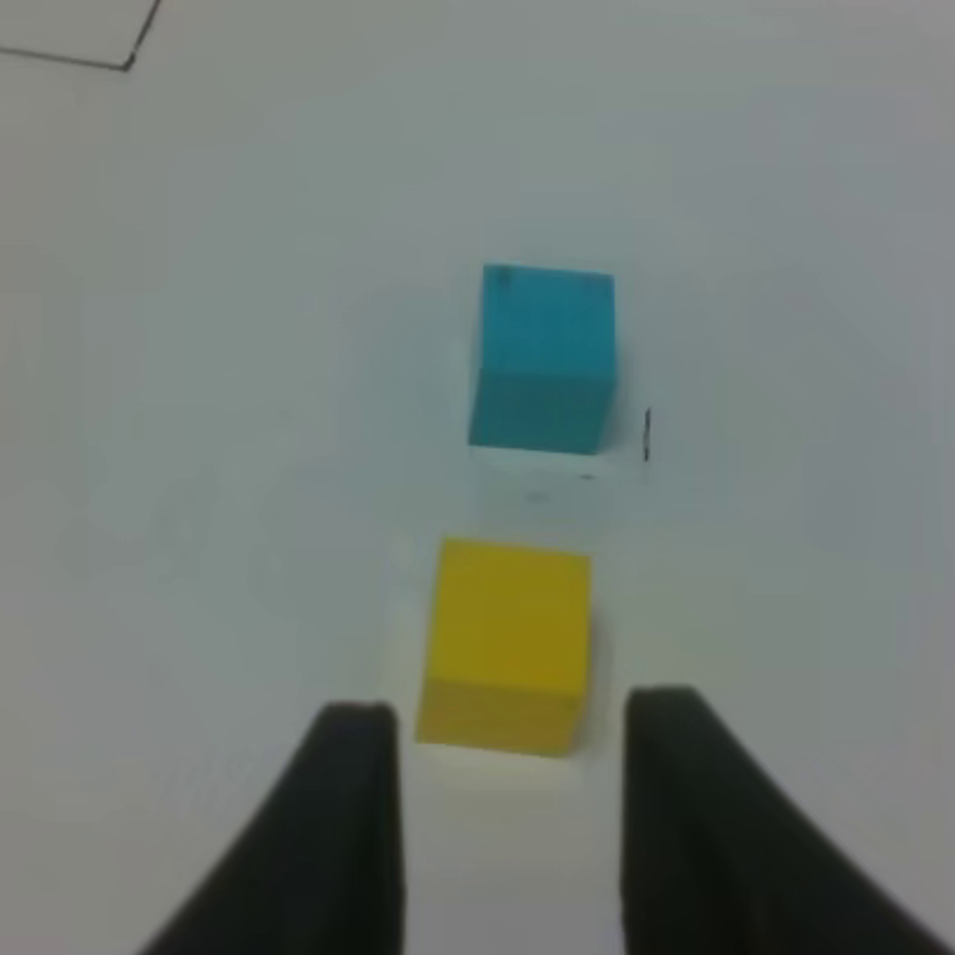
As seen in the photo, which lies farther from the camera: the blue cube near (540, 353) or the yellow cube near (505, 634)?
the blue cube

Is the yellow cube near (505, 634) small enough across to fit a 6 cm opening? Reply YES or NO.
YES

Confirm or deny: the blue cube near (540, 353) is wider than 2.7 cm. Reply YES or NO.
YES

